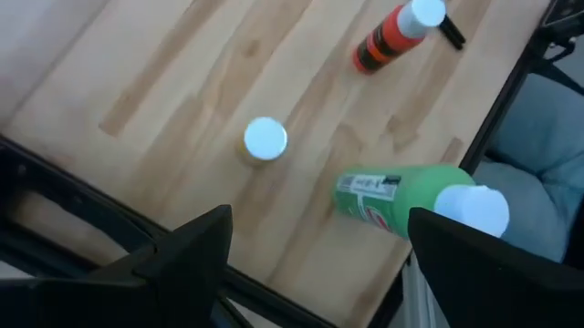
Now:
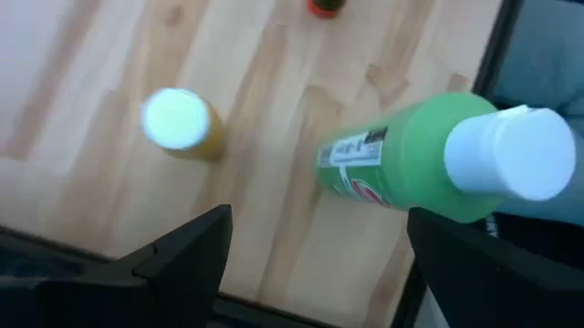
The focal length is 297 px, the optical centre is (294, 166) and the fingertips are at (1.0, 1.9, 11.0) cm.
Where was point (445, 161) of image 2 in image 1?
[435, 208]
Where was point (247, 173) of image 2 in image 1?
[280, 182]
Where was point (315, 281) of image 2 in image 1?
[315, 279]
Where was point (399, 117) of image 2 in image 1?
[409, 171]
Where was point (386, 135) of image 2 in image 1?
[399, 182]
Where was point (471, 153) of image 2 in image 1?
[450, 207]
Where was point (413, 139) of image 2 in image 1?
[417, 190]
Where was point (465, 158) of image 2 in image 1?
[446, 209]
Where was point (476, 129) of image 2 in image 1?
[456, 194]
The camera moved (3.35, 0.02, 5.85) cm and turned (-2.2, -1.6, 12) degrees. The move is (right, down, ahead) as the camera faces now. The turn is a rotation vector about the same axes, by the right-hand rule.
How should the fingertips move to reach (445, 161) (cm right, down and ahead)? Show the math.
Match in image 1: (435, 208)
Lens distortion: small
Corrected for the turn = (435, 208) rotated by (2.2, 1.6, -12) degrees = (449, 166)
Disparity in y = 166 - 161 = 5 px, too small to triangulate
Estimated depth ≈ 10.4 cm
Right of the camera = (x - centre x) * depth / focal length = (445 - 294) * 10.4 / 297 = 5.3 cm
Down from the camera = (y - centre y) * depth / focal length = (161 - 166) * 10.4 / 297 = -0.2 cm
From the fingertips = (right, down, depth) - fingertips = (5.3, -0.2, 10.4) - (1.0, 1.9, 11.0) = (4.3, -2.1, -0.6) cm
If I closed now, would that point be between the fingertips? no
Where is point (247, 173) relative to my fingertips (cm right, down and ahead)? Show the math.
Match in image 1: (280, 182)
Lens distortion: small
Corrected for the turn = (280, 182) rotated by (2.2, 1.6, -12) degrees = (291, 172)
Disparity in x = 291 - 247 = 44 px
Pixels from centre = 291 - 294 = -3 px
Depth = (focal length * move right - pixels from centre * move ahead) / disparity = (297 * 3.35 - (-3) * 5.85) / 44 = (994.95 - (-17.55)) / 44 = 1012.5 / 44 = 23.0 cm
Right of the camera = (x - centre x) * depth / focal length = (247 - 294) * 23.0 / 297 = -3.6 cm
Down from the camera = (y - centre y) * depth / focal length = (173 - 166) * 23.0 / 297 = 0.5 cm
From the fingertips = (right, down, depth) - fingertips = (-3.6, 0.5, 23.0) - (1.0, 1.9, 11.0) = (-4.6, -1.4, 12.0) cm
If I closed now, would that point be between the fingertips? no
